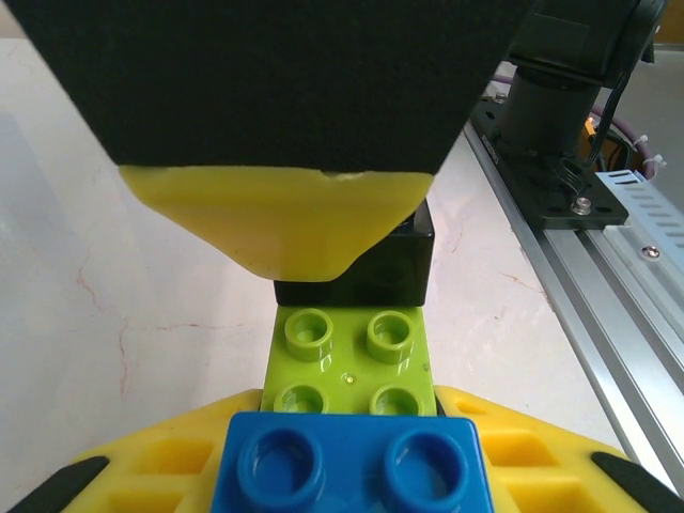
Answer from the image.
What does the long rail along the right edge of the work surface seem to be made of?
It seems to be made of metal, probably aluminium.
From fingertips to the lime green brick @ [351, 358], what's the distance? Use inches. Number only.
0.8
Fingertips: closer than 1.9 in to the black brick @ [369, 273]? (yes/no)
Yes.
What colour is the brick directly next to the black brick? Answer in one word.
Green
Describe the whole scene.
A camera looks down past black and yellow gripper parts at blue, lime green and black toy bricks in a row. They are over a pale, glossy surface with reddish scratch-like marks. On the right, there is a metal rail with black equipment and cables mounted beside it.
